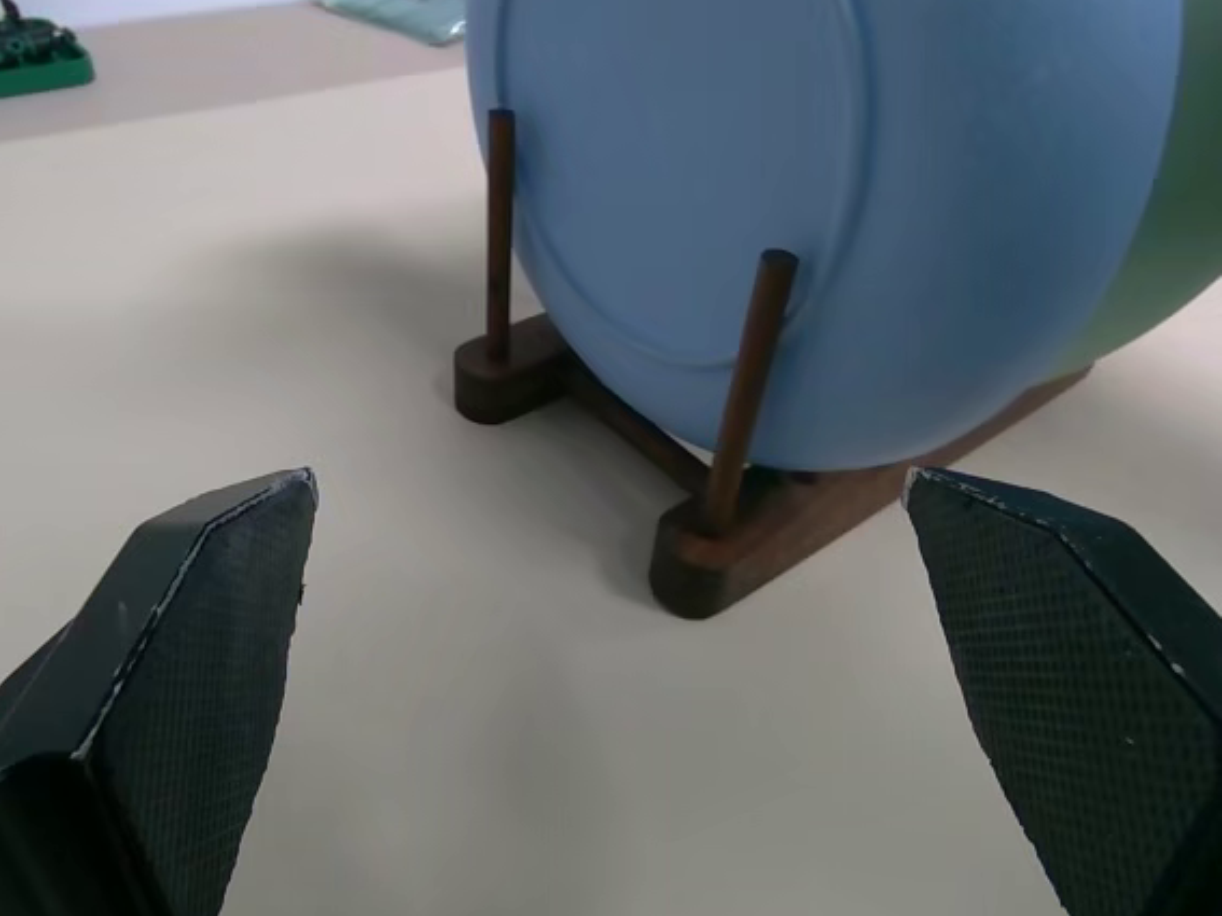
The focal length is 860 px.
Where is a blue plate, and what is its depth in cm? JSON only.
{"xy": [912, 95], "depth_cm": 13.8}
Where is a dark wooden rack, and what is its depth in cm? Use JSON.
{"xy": [751, 522], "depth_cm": 21.8}
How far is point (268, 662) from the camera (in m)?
0.084
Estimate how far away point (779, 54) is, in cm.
15.3
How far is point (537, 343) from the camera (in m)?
0.277
